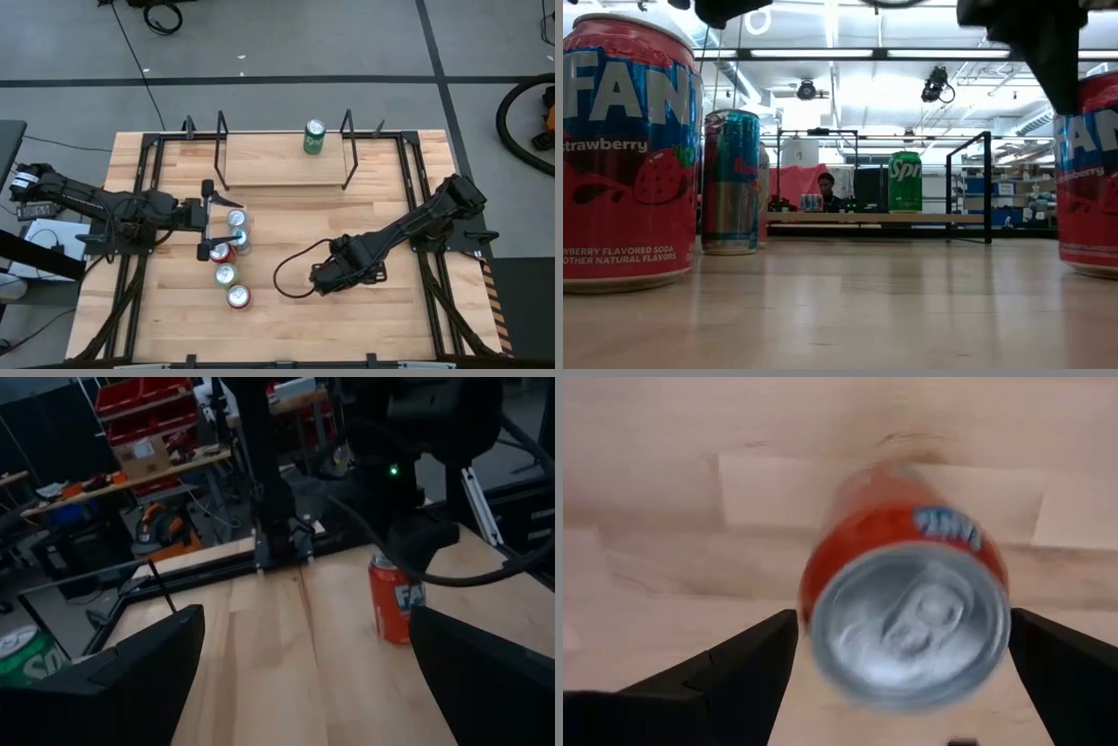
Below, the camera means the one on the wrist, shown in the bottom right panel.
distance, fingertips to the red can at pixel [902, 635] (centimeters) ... 2.2
